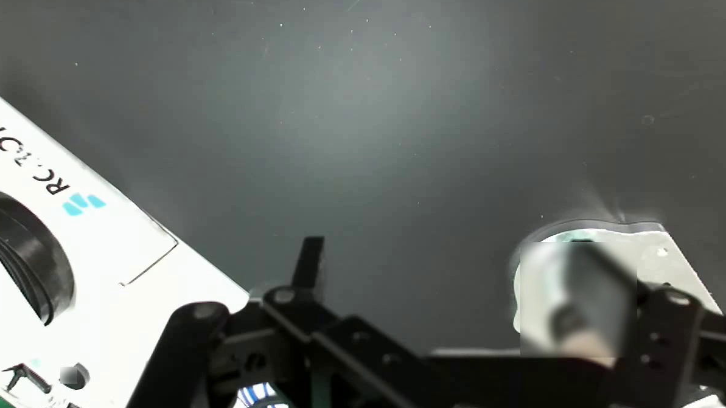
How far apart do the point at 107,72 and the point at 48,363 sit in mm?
681

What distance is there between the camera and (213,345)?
0.096m

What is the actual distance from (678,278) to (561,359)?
0.445 metres

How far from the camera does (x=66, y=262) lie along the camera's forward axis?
22.66 inches

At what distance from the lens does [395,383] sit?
79 mm

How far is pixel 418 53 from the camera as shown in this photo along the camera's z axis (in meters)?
0.434

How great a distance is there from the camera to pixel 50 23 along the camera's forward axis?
1.752ft

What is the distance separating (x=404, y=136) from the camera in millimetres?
476

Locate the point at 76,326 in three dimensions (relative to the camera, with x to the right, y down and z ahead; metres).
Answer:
(-0.406, 0.174, 0.636)

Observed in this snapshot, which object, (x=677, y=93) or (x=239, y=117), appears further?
(x=239, y=117)

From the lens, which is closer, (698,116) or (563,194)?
(698,116)

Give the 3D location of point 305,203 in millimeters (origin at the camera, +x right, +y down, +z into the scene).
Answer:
(-70, -1, 549)

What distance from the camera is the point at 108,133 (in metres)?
0.590

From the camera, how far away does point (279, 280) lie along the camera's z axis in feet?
2.032

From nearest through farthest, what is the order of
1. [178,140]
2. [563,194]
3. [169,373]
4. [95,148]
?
1. [169,373]
2. [563,194]
3. [178,140]
4. [95,148]

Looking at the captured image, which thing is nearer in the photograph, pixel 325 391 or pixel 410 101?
pixel 325 391

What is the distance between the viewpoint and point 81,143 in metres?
0.612

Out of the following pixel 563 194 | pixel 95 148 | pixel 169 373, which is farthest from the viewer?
pixel 95 148

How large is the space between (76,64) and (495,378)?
2.074ft

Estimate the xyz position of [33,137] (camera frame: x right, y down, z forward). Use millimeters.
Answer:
(-453, -92, 617)

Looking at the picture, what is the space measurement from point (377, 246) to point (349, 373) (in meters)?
0.462

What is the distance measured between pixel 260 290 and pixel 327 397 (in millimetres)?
558

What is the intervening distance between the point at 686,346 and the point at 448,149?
38.9 centimetres
